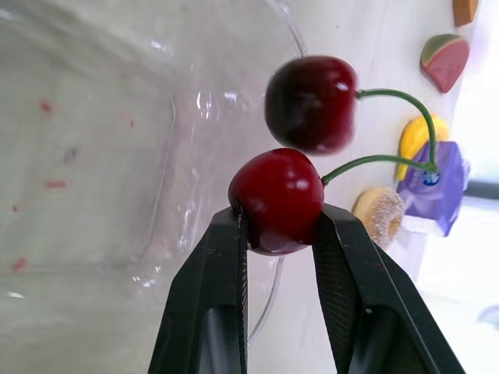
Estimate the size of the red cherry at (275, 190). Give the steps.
Physical size ≈ 3.1 cm
Edges: (258, 155), (303, 247)
Size in pixels = √((303 − 258)² + (247 − 155)²) = 102 px
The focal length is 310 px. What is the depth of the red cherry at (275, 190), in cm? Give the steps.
Depth = focal length × physical size ÷ size in pixels = 310 × 3.1 ÷ 102 = 9.4 cm
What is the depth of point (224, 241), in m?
0.07
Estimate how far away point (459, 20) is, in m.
0.53
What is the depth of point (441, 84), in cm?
48.6
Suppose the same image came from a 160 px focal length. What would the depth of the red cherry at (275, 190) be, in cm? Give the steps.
Depth = focal length × physical size ÷ size in pixels = 160 × 3.1 ÷ 102 = 4.9 cm
